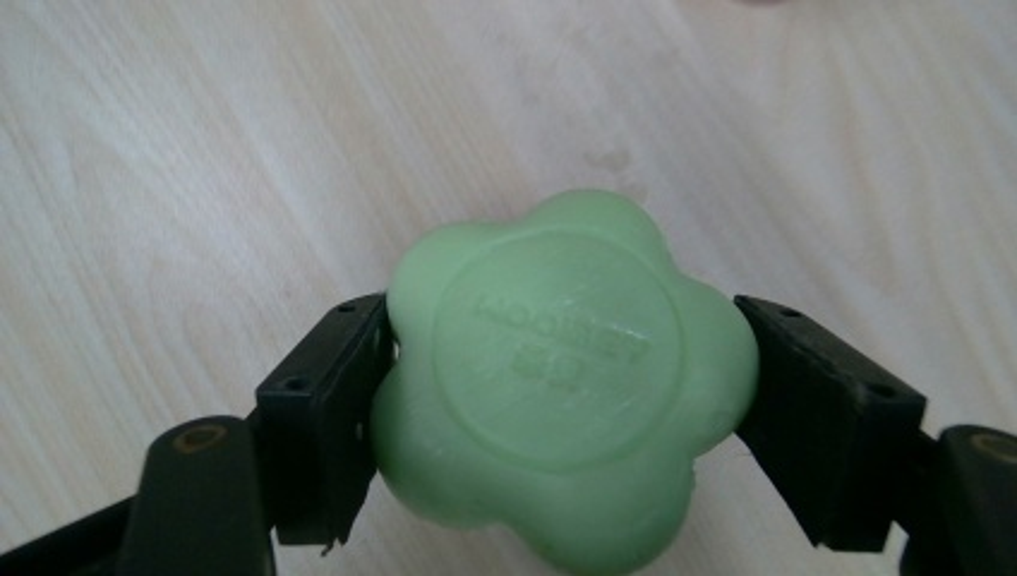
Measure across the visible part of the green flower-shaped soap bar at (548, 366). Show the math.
Actual size ≈ 5.4 cm
Edges: (389, 306), (727, 433)
Apparent size = sqrt((727 - 389)^2 + (433 - 306)^2) = 361 px
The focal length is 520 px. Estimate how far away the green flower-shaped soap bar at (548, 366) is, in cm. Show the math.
Depth = focal length * actual size / apparent size = 520 * 5.4 / 361 = 7.8 cm
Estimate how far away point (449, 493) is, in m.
0.072
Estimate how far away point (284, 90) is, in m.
0.137
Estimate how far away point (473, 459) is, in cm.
7.1
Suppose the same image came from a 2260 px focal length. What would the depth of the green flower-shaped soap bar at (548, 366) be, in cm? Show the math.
Depth = focal length * actual size / apparent size = 2260 * 5.4 / 361 = 33.8 cm
